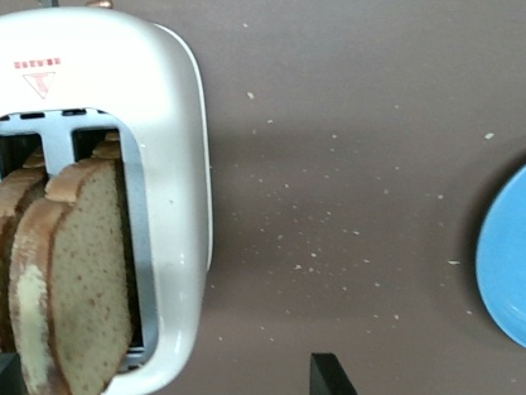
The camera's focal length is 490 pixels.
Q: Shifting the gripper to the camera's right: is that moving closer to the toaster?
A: no
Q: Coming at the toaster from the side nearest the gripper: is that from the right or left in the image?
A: right
